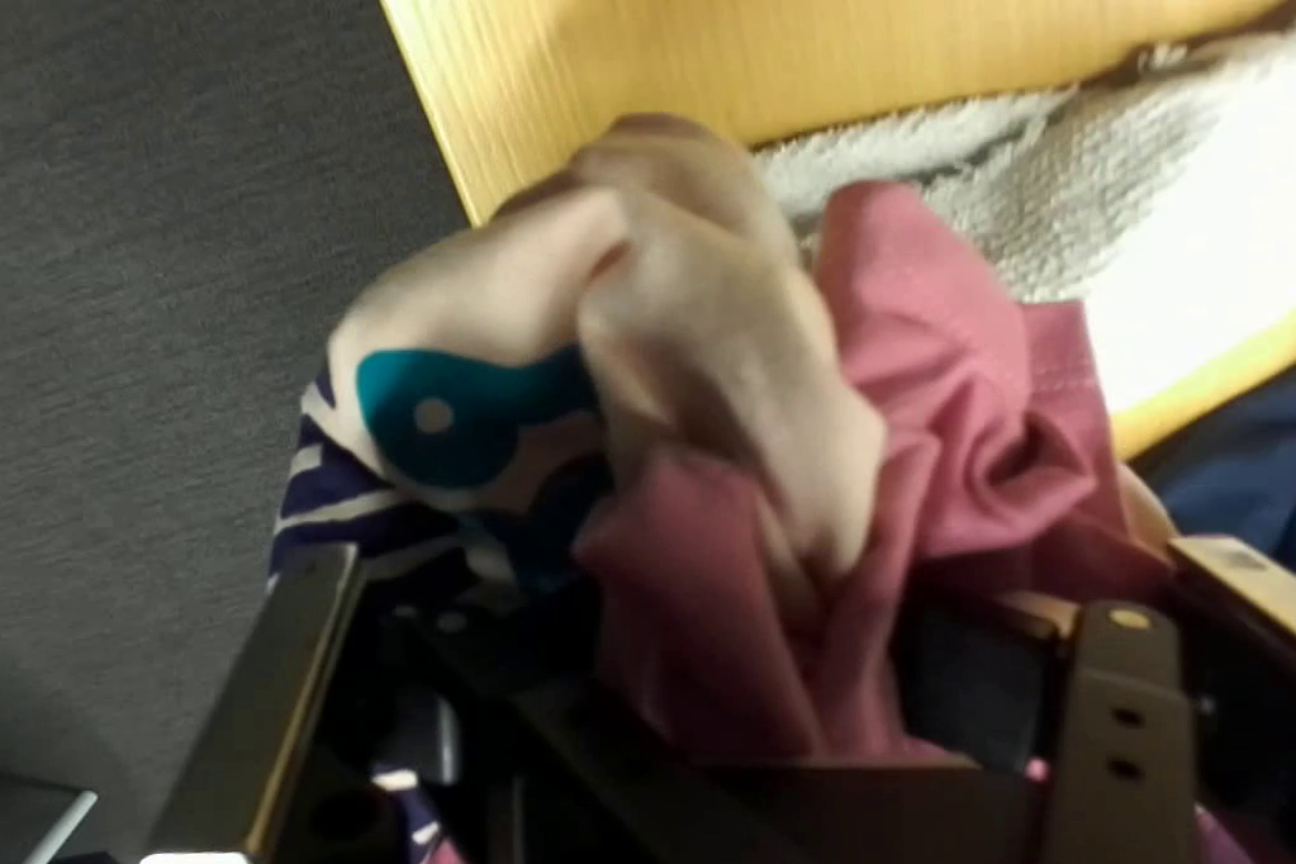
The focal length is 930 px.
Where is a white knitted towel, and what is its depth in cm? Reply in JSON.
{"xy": [1158, 198], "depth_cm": 28.3}
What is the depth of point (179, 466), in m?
1.33
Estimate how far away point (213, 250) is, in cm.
113.0
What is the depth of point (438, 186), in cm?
106.9
